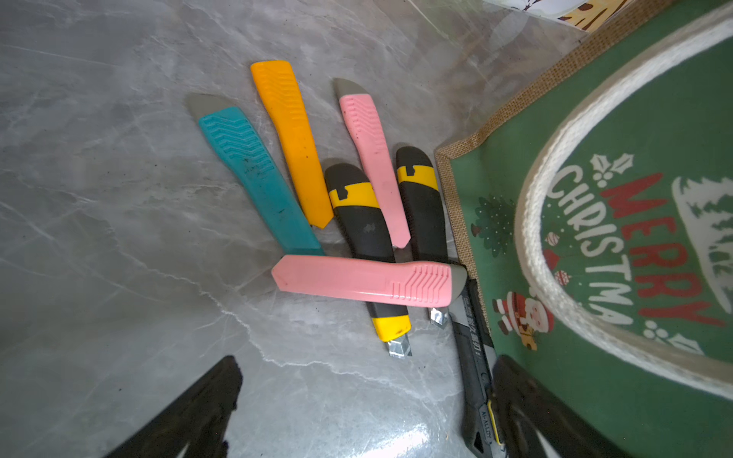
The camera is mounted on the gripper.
> Would the gripper have to move left or right to meet the yellow-and-black cutter at [421, 199]?
right
> After going 30 centimetres forward, am I still short of the yellow-and-black cutter at [421, 199]? True or false?
false
> Sideways and up-down adjustment to point the claw at the pink knife at [355, 100] (centimetres)? Just the number. Use signs: + is right and down.
[-0.9, -7.8]
